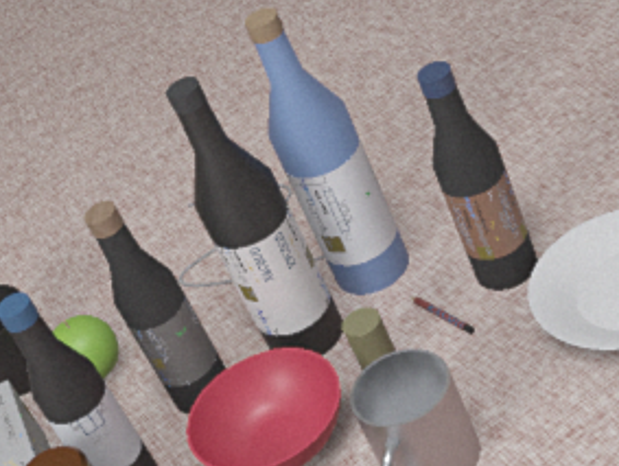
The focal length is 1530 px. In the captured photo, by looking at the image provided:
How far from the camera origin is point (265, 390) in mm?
1396

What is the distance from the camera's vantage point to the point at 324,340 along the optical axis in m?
1.425

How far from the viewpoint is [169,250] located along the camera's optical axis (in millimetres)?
1646

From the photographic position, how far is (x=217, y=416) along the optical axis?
1381mm

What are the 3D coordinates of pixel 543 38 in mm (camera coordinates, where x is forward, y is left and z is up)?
(1695, -257, 214)

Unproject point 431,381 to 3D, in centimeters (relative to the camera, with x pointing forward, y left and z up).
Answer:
(127.9, -10.2, -12.5)

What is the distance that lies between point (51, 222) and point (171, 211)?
0.163m

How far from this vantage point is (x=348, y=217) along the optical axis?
1.416 metres

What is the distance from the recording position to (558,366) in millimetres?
1315

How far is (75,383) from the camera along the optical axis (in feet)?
4.234

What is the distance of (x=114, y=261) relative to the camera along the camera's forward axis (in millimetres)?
1333

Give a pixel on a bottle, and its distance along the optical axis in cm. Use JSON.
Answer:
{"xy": [79, 403], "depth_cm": 129.6}
